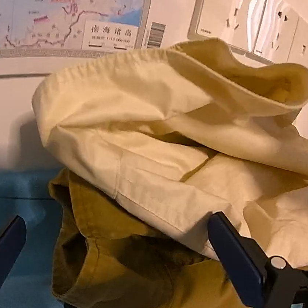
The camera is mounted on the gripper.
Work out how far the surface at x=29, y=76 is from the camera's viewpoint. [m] about 0.089 meters
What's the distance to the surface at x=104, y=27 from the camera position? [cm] about 9.2 centimeters
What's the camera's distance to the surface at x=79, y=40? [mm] about 90 millimeters
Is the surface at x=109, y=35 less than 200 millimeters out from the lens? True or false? true
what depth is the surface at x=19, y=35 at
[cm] about 7.5 centimeters
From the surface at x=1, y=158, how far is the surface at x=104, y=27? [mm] about 92 millimeters
